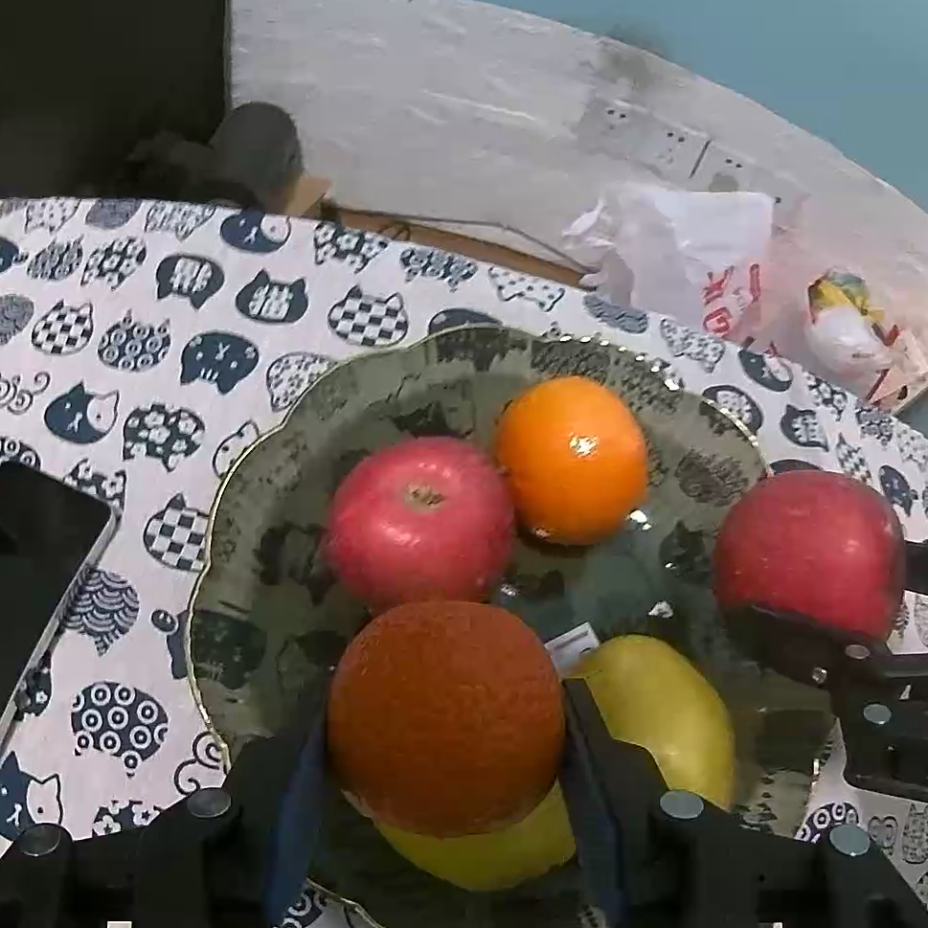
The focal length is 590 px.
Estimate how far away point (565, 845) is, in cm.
15.4
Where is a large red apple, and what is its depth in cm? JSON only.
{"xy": [420, 522], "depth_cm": 19.1}
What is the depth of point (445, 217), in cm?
80.0
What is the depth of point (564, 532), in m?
0.224
